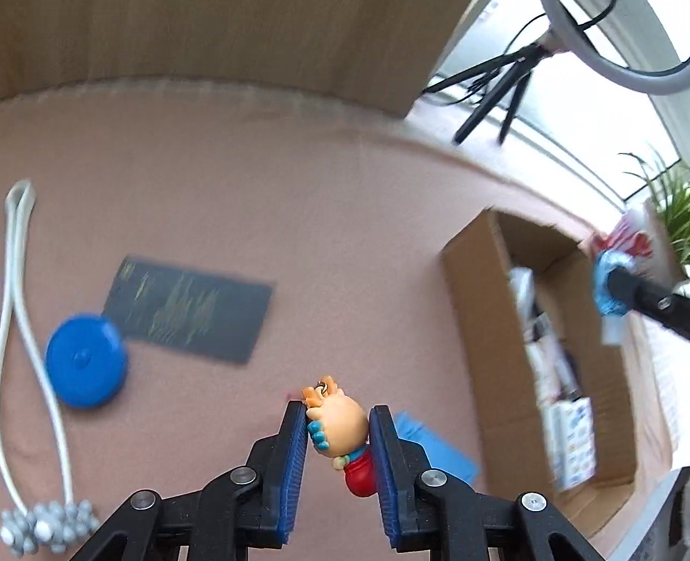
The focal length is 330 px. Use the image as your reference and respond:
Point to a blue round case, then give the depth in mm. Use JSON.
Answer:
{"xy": [85, 360], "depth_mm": 138}

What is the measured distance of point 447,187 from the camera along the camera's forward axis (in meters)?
0.359

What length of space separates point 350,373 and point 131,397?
0.457ft

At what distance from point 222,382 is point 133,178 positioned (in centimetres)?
17.5

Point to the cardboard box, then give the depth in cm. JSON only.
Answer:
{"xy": [478, 302], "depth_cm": 25.5}

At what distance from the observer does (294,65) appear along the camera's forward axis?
0.323 metres

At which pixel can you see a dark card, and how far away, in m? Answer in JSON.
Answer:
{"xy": [190, 317], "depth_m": 0.188}

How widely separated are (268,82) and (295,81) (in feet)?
0.105

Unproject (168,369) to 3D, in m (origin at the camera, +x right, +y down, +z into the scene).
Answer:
(-0.102, 0.049, 0.169)

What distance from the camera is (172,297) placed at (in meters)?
0.188

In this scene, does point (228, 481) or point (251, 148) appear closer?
point (228, 481)

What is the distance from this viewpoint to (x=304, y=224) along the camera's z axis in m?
0.255

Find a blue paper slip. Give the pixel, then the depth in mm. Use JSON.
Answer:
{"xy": [440, 448], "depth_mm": 207}

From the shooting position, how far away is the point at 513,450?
200 millimetres

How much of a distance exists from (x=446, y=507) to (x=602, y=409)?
13.77 inches

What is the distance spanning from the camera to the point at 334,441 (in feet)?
0.336

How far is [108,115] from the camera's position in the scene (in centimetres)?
23.6

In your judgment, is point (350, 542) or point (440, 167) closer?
point (350, 542)

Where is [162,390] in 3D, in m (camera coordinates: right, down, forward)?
(-0.104, 0.060, 0.162)

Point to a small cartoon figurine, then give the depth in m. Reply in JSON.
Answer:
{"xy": [340, 432], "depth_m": 0.104}

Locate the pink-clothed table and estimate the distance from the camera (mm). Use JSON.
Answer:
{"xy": [228, 183], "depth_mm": 247}

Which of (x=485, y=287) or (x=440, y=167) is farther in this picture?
(x=440, y=167)

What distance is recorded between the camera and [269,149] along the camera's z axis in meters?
0.281
